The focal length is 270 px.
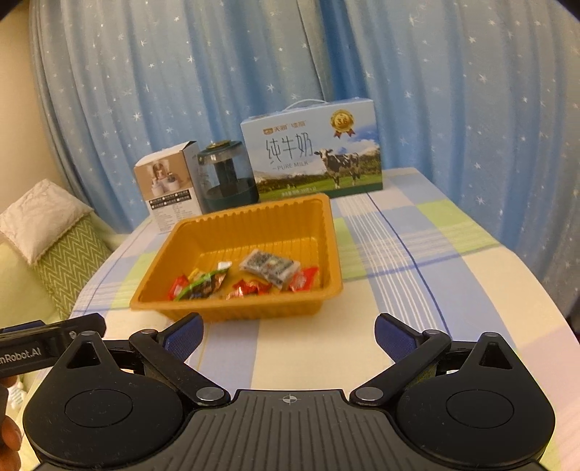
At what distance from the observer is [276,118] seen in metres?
0.497

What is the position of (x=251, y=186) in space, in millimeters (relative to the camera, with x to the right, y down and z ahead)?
(-86, -143, 588)

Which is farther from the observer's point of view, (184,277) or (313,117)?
(313,117)

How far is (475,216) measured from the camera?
71.5 centimetres

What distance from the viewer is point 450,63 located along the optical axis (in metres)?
0.492

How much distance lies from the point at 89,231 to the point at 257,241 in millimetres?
1081

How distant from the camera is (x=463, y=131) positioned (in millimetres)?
595

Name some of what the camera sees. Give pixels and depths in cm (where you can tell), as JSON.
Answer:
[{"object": "blue milk carton", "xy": [311, 152], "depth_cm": 53.5}, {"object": "dark glass jar", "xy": [228, 176]}, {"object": "grey-white packet", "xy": [270, 266], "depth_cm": 38.4}, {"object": "orange plastic tray", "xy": [326, 232], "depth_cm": 35.1}, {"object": "white product box", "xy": [170, 188], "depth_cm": 57.2}]

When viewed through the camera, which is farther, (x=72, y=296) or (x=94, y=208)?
(x=94, y=208)

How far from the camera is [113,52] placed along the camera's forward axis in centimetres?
70.1

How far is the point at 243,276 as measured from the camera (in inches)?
16.27

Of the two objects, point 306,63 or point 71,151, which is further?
point 71,151

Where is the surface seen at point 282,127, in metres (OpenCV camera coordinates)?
(-0.015, -0.248, 0.506)

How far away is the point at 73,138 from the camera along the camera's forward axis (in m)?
1.002

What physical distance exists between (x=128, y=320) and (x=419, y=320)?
43.0 cm

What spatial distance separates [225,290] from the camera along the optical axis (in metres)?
0.393

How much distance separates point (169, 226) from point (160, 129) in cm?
52.6

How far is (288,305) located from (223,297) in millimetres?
125
